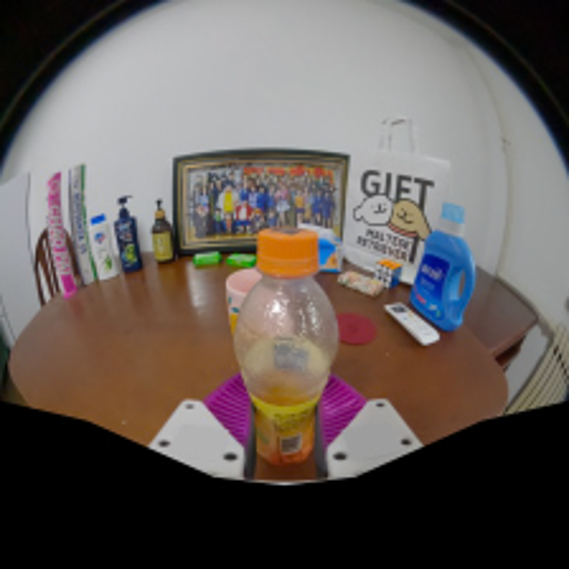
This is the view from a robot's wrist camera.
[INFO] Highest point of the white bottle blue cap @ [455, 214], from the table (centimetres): 24
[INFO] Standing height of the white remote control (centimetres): 2
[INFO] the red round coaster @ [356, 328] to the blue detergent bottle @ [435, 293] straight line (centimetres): 19
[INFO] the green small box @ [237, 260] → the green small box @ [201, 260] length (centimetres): 12
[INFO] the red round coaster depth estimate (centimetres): 38
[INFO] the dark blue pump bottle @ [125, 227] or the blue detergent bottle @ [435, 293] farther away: dark blue pump bottle
